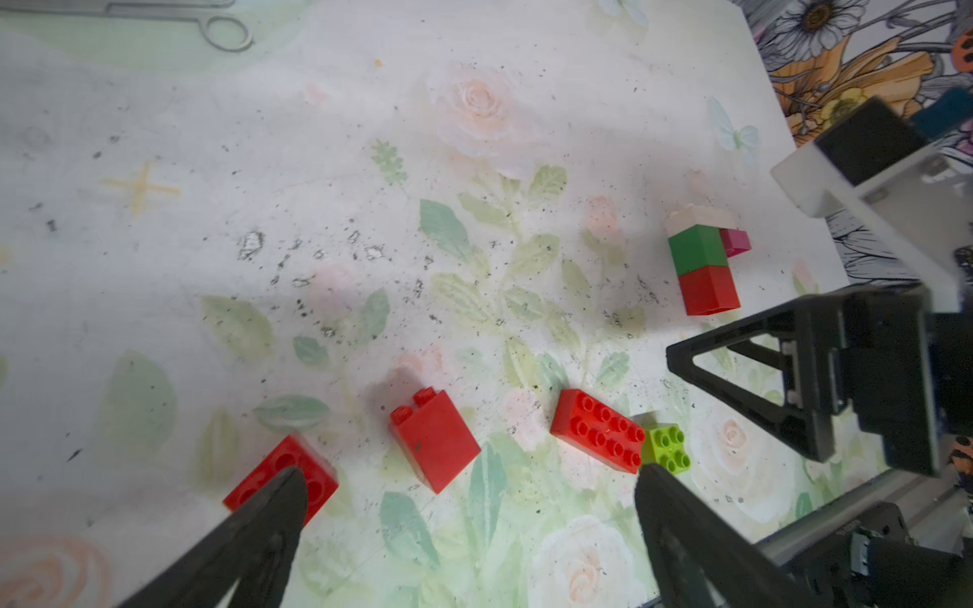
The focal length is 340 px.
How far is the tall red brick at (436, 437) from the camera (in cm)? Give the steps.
True span ≈ 3.4 cm
Edges: (406, 456), (464, 421)
Span in pixels = √((464 − 406)² + (456 − 421)²) = 68 px
Depth = focal length × true span ÷ span in pixels = 340 × 3.4 ÷ 68 = 17.0 cm
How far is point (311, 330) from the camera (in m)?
0.200
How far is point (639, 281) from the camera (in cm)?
31.9
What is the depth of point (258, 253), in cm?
20.0
